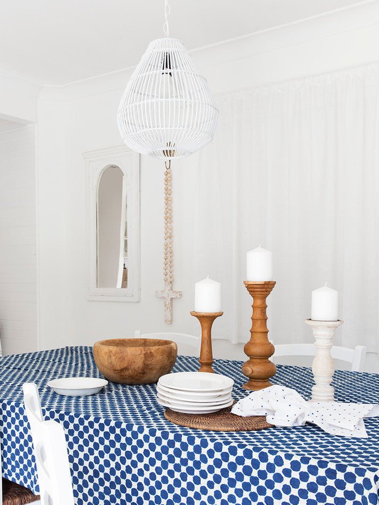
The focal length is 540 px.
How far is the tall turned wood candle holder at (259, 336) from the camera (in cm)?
170.6
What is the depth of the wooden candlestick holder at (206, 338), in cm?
184.6
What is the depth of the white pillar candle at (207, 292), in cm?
180.4
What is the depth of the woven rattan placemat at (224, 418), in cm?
138.8
